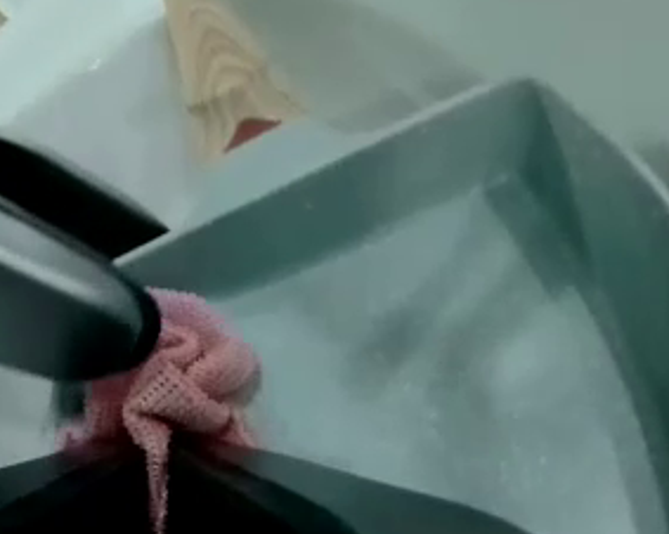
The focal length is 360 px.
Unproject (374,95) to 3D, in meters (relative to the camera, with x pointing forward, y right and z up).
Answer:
(0.161, 0.022, 0.075)

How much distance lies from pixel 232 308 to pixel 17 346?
0.079 metres

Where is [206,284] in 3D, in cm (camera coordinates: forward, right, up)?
(11.6, -4.2, -0.6)

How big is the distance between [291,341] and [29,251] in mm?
82

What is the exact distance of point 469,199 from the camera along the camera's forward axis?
0.121 metres

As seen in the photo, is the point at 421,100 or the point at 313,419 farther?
the point at 421,100

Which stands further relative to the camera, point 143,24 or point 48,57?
point 48,57

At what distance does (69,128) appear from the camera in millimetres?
144

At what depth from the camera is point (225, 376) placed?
107mm

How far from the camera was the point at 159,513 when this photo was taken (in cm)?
8.7

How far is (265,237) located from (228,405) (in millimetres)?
55

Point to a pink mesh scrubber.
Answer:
(180, 372)

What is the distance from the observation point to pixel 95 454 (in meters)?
0.076

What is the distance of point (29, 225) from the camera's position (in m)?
0.053

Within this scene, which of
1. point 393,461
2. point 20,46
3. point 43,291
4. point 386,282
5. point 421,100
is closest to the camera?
point 43,291

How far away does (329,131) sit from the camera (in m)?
0.102

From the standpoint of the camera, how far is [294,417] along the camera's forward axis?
102 millimetres

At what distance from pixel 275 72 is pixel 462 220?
0.075m
